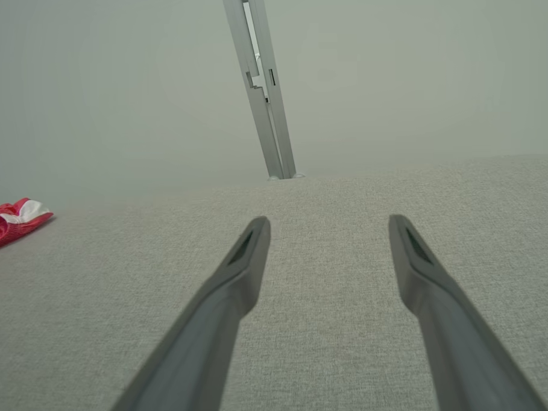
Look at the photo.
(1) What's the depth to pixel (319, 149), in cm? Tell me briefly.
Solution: Measured from the camera, pixel (319, 149) is 74.9 centimeters away.
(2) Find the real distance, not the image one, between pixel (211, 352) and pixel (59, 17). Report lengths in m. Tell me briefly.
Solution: The vector from pixel (211, 352) to pixel (59, 17) has a length of 0.896 meters.
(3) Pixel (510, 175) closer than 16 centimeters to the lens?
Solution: no
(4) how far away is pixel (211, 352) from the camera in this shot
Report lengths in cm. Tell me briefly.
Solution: From where the picture was taken, pixel (211, 352) is about 6.7 centimeters away.
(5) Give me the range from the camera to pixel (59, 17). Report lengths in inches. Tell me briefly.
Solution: Along the camera's viewing axis, pixel (59, 17) is 27.4 inches out.
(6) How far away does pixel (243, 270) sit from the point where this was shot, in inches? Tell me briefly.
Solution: Pixel (243, 270) lies at roughly 3.4 inches from the camera.
